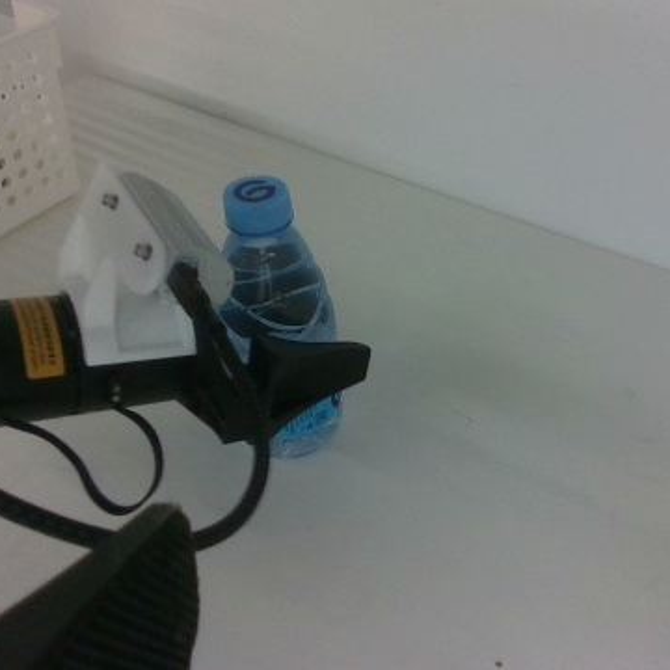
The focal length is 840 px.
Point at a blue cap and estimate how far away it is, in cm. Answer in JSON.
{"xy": [259, 211], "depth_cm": 38.7}
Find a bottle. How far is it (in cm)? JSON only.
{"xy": [280, 300], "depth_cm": 41.3}
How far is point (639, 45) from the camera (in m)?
0.541
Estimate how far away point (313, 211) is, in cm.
67.6
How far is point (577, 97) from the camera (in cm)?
58.7
